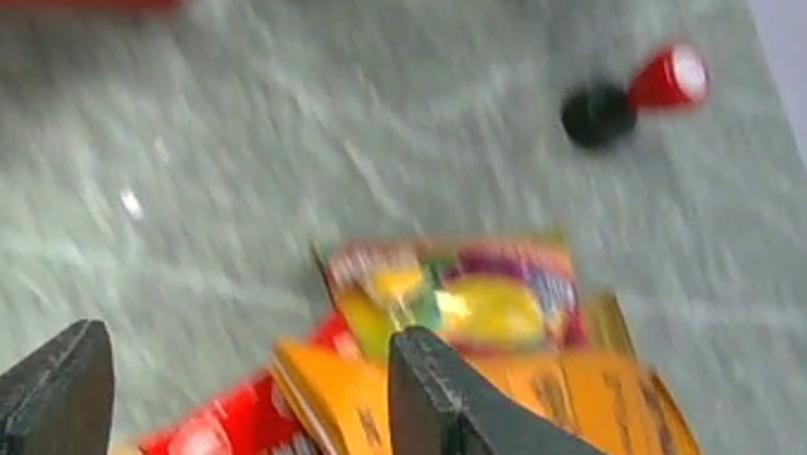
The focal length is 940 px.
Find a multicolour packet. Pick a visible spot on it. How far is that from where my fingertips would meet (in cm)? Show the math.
Where the fingertips would meet: pixel (267, 335), depth ≈ 14.9 cm
Multicolour packet: pixel (493, 296), depth ≈ 41.2 cm
Forward = object depth − fingertip depth = 41.2 − 14.9 = 26.3 cm
Right of the fingertips ≈ 9.4 cm
Down from the fingertips ≈ 1.3 cm
Total distance = √(forward² + right² + down²) = √(26.3² + 9.4² + 1.3²) = 28.0 cm
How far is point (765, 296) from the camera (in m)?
0.58
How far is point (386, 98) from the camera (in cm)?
48.3
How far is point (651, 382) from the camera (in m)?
0.44
